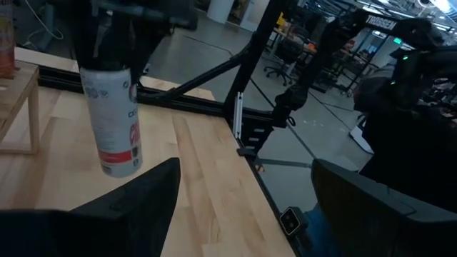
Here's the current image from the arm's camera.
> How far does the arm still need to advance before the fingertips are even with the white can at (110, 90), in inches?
Estimated 6.0 inches.
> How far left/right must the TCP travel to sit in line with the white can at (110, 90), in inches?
Approximately 5.5 inches left.
